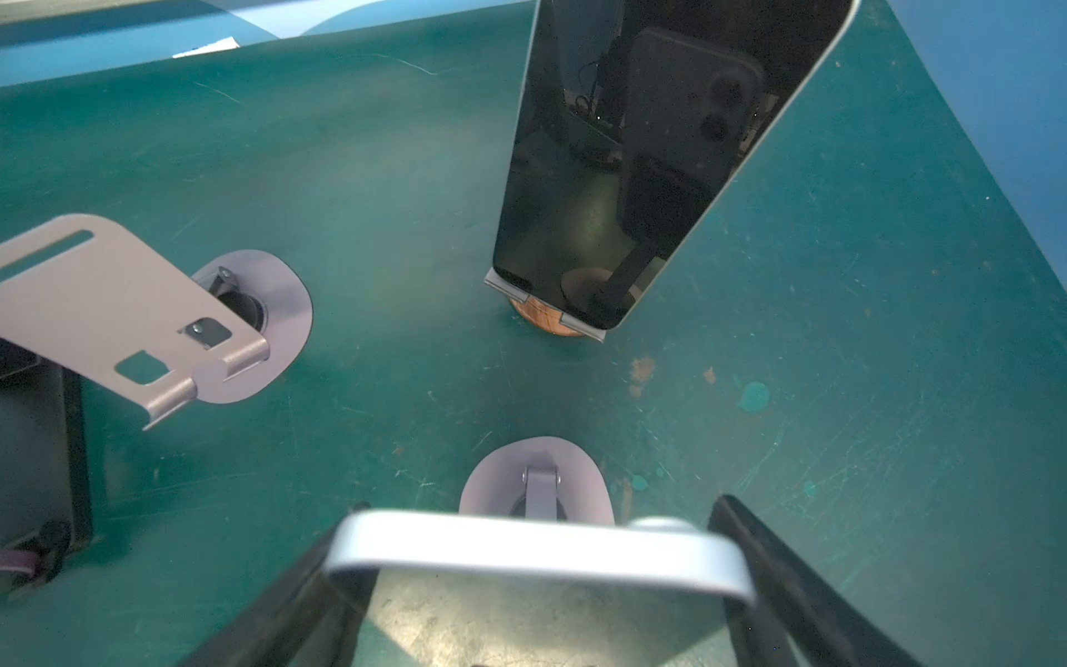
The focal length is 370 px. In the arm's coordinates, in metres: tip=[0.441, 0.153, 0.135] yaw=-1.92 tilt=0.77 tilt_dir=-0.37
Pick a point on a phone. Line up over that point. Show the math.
Phone: pixel (661, 84)
Spot straight below the gripper: (528, 475)
Gap right in the image ≈ 0.034 m
Gap up in the image ≈ 0.104 m
Image right, in the arm's axes = (cos(yaw), sin(yaw)) = (cos(-1.92), sin(-1.92)) = (-0.342, -0.940)
Image up, in the arm's axes = (-sin(yaw), cos(yaw)) = (0.940, -0.342)
Move = gap right · image right + gap up · image up = 0.034 · (-0.342, -0.940) + 0.104 · (0.940, -0.342) = (0.086, -0.068) m
Goal = tip + move = (0.441, 0.153) + (0.086, -0.068) = (0.527, 0.085) m
Distance to move = √(0.086² + (-0.068)²) = 0.110 m
Already lined up (within 0.02 m)? 0.110 ≥ 0.02, so no
